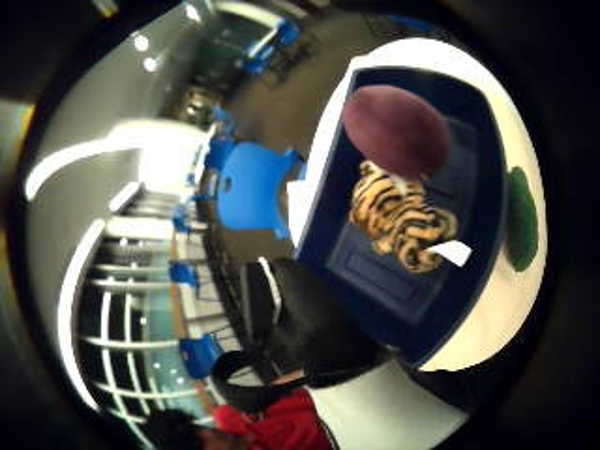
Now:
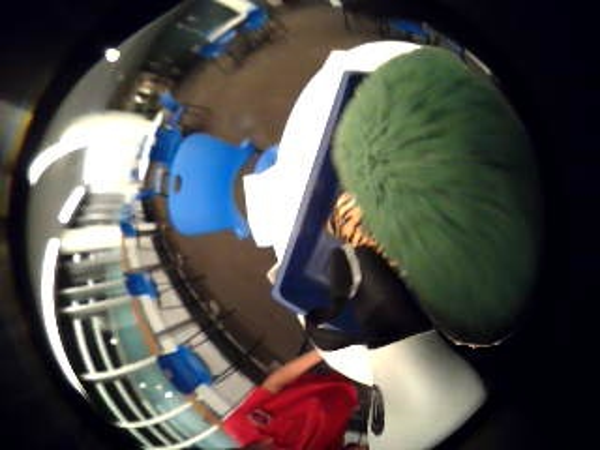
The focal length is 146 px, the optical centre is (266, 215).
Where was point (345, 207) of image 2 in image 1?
[360, 189]
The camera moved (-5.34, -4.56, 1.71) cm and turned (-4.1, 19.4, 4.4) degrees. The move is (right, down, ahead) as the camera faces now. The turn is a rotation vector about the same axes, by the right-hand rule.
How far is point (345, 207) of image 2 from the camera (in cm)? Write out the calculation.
In image 1: (360, 189)
Lens distortion: too large to triangulate
Estimated depth: about 20.5 cm
